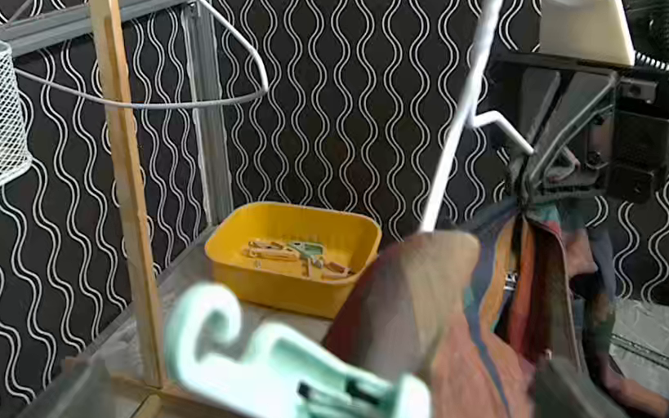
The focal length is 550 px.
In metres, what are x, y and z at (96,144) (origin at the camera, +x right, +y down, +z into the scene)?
(-0.328, -0.088, 0.748)

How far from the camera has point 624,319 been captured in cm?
75.9

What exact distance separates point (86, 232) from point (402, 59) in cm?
49.7

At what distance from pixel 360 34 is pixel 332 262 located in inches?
12.83

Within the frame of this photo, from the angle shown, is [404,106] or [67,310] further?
[404,106]

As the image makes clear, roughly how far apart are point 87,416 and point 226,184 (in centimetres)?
94.1

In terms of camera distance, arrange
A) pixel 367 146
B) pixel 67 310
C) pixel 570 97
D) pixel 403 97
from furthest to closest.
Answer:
pixel 367 146 → pixel 403 97 → pixel 67 310 → pixel 570 97

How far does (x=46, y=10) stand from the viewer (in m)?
0.624

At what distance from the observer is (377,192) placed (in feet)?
2.995

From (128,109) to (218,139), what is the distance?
18.25 inches

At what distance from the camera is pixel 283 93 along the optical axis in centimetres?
89.8

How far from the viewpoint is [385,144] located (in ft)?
2.842

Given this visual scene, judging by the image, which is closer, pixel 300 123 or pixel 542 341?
pixel 542 341

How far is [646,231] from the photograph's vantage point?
76.9 centimetres

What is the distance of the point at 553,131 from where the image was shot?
28.9cm

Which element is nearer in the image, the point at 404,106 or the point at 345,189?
the point at 404,106

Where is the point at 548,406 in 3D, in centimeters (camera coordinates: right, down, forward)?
(3.5, 2.9, 9.8)

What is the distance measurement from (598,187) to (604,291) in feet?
0.226

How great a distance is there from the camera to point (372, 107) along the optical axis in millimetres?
844

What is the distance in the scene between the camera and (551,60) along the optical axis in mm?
323

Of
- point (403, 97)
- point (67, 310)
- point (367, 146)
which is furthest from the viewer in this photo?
point (367, 146)

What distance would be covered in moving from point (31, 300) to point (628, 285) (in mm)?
787

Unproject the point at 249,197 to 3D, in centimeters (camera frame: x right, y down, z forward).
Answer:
(-15.6, -2.8, 101.8)
